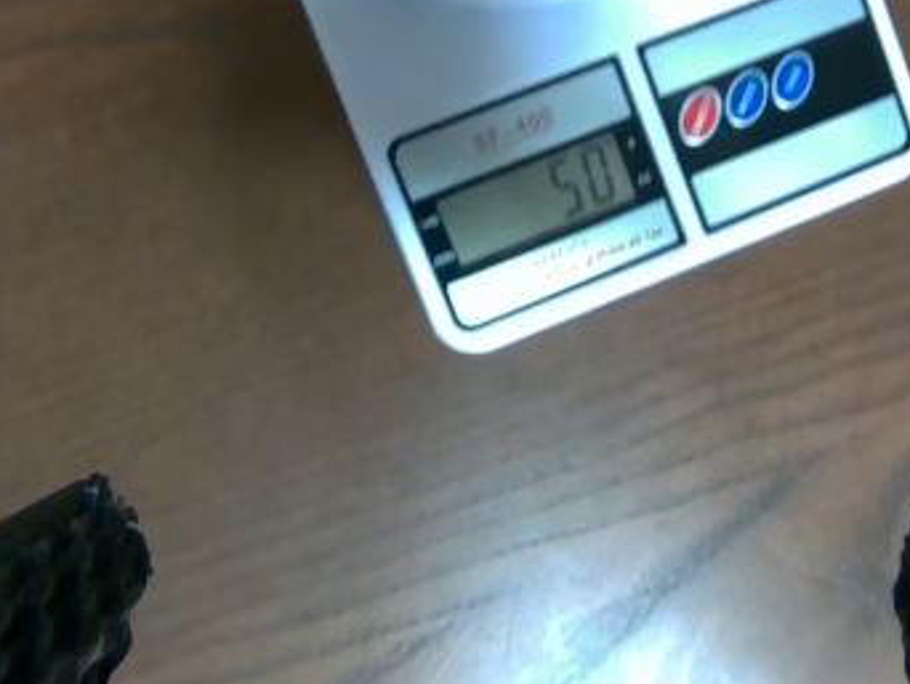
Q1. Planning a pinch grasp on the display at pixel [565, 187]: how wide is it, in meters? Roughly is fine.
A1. My estimate is 0.02 meters.

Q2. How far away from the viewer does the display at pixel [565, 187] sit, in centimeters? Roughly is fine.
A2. 24 centimeters or so.

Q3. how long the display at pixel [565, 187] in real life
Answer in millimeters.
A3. Approximately 53 millimeters.

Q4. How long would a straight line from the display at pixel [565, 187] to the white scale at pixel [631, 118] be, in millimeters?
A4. They're about 27 millimeters apart.

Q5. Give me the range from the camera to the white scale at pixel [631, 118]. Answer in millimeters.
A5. The depth is 240 millimeters.

